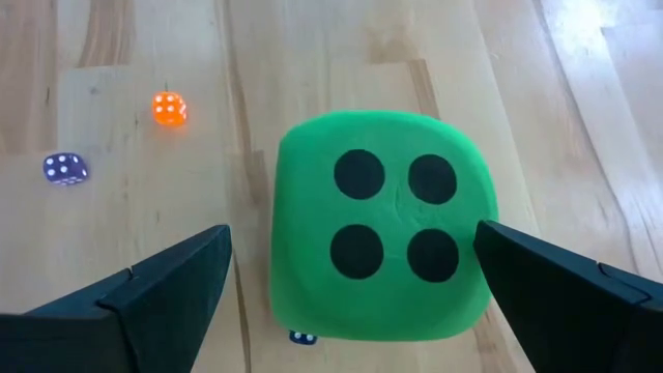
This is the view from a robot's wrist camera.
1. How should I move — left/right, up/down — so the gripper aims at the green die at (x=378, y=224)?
The lateral and vertical move bringing the gripper in line with the green die at (x=378, y=224) is 0.5 cm to the right and 0.5 cm up.
